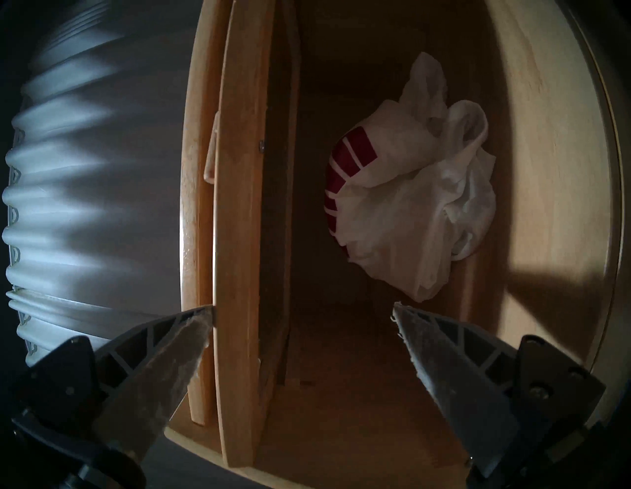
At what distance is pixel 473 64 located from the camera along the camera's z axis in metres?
0.151

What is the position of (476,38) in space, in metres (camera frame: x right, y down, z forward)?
(0.124, -0.155, 0.140)

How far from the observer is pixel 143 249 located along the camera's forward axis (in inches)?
38.14

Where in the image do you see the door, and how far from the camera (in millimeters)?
[242, 239], 113 millimeters

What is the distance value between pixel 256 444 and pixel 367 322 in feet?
0.841

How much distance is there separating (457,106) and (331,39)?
188mm

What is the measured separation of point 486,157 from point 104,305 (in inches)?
56.38

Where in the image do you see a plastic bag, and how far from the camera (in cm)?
(409, 204), 19.5 cm

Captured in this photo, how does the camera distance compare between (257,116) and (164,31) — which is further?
(164,31)

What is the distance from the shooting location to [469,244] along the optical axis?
161 mm

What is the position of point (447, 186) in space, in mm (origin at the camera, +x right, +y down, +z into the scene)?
(98, -41, 165)

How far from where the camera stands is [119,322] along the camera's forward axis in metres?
0.975

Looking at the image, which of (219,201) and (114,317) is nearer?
(219,201)

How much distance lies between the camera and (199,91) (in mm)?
131

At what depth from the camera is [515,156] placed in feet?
0.408

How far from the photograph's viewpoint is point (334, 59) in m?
0.286

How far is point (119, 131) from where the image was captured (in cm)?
91.1

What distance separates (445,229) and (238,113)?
6.10 inches
